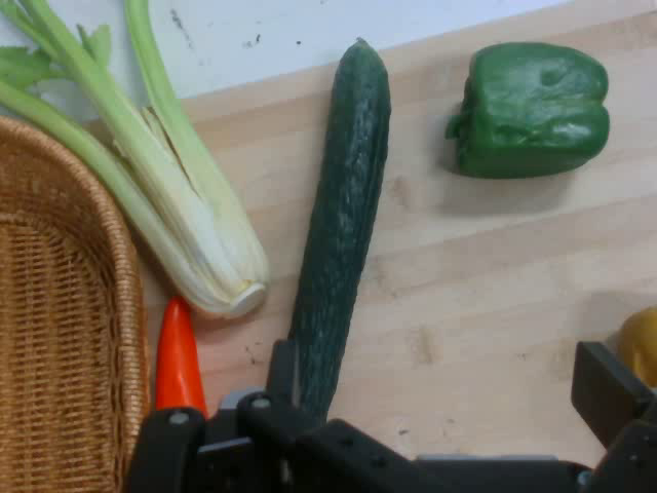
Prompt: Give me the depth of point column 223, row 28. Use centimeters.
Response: The camera sees point column 223, row 28 at a depth of 45.6 centimeters.

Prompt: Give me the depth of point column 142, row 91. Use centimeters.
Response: The camera sees point column 142, row 91 at a depth of 44.2 centimeters.

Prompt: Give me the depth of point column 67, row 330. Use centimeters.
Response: The camera sees point column 67, row 330 at a depth of 39.7 centimeters.

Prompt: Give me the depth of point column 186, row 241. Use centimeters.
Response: The camera sees point column 186, row 241 at a depth of 36.2 centimeters.

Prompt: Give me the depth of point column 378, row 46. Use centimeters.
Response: The camera sees point column 378, row 46 at a depth of 43.1 centimeters.

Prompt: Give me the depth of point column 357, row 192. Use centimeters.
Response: The camera sees point column 357, row 192 at a depth of 36.0 centimeters.

